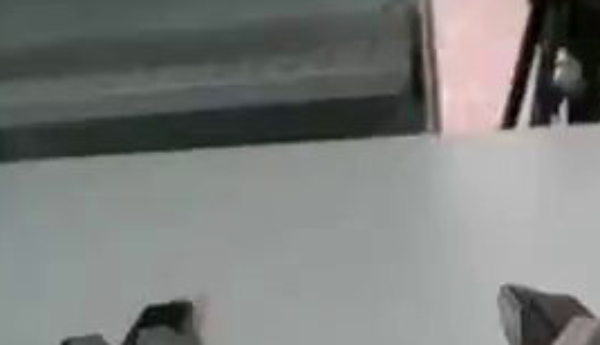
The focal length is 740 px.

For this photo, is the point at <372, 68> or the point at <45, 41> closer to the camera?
point at <372, 68>
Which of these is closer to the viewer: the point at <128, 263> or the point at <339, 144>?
point at <128, 263>
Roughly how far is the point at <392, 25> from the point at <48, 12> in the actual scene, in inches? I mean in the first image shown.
26.8
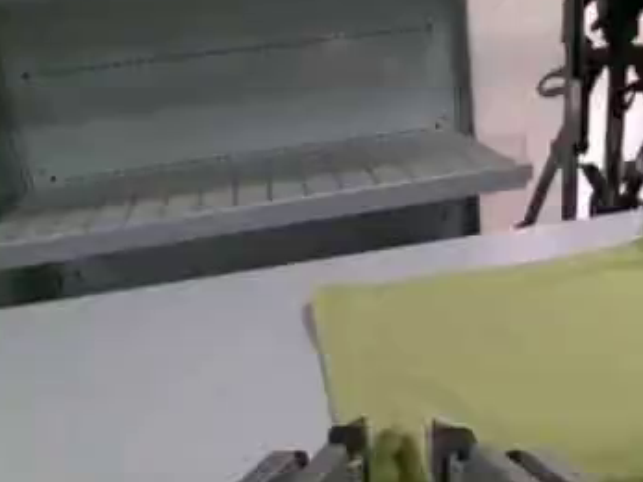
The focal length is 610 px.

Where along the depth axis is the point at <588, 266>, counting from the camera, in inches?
17.2
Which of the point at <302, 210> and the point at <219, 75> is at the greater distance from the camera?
point at <219, 75>
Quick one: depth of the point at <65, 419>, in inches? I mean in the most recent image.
13.4
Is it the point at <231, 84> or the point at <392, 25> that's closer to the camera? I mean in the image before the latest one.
point at <231, 84>
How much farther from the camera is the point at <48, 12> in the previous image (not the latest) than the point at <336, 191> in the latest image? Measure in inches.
19.3
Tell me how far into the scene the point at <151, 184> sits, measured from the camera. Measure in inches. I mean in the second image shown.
45.9
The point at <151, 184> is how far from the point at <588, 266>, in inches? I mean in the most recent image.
35.3
